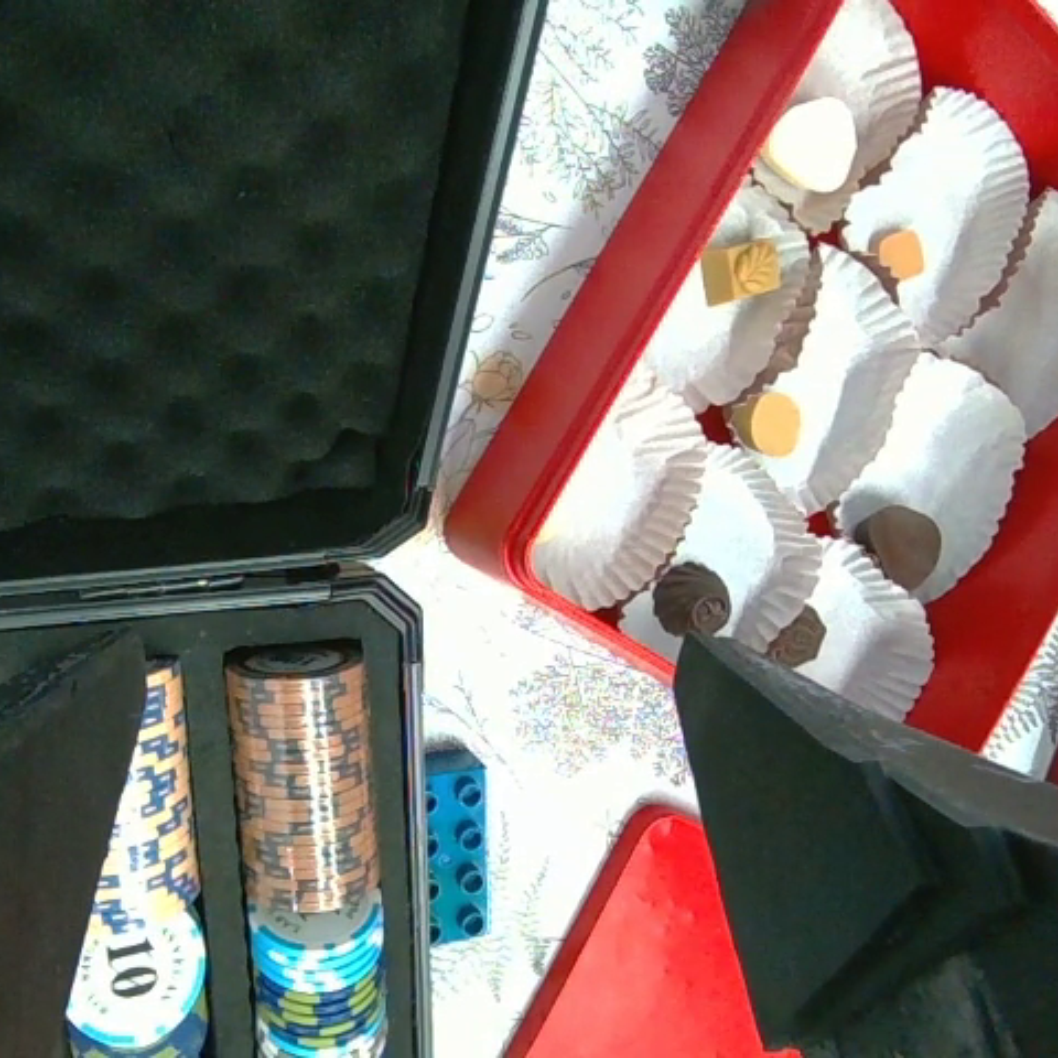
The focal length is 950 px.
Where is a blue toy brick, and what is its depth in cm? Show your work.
Pixel: (457, 772)
Opposite edges: (455, 750), (459, 939)
Size in the image = √((459 - 455)² + (939 - 750)²) = 189 px
Physical size ≈ 6.7 cm
Depth = focal length × physical size / size in the image = 950 × 6.7 / 189 = 33.7 cm
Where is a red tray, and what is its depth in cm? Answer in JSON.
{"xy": [995, 49], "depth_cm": 32.4}
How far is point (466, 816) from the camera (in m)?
0.328
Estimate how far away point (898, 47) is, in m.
0.339
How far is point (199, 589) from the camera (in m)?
0.257
